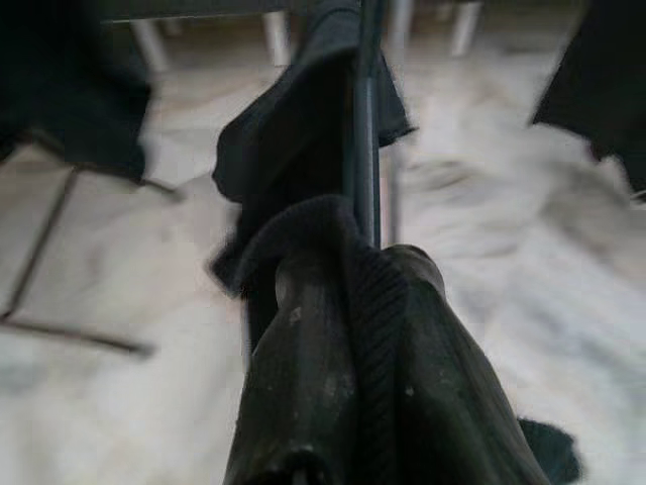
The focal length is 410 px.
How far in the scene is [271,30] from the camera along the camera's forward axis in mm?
1183

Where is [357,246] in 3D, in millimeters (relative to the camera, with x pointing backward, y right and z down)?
(-71, 5, 1)

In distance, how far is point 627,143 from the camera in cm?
88.4

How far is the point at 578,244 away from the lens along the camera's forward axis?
0.867 m

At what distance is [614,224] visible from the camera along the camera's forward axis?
0.894 metres

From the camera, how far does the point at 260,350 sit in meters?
0.063

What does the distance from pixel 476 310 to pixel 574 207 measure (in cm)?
36.5

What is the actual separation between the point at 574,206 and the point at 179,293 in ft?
2.876

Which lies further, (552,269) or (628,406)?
(552,269)

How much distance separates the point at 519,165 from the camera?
0.997 m

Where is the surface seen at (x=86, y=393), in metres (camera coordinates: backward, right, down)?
(-0.731, -0.430, 0.272)

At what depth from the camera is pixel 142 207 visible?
0.934 metres

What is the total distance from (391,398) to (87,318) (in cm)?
88.2

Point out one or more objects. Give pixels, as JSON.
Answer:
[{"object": "black hanger", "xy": [361, 112]}]

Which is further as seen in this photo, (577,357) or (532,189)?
(532,189)

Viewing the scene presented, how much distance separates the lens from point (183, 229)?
89.6 cm

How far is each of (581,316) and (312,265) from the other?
34.40 inches
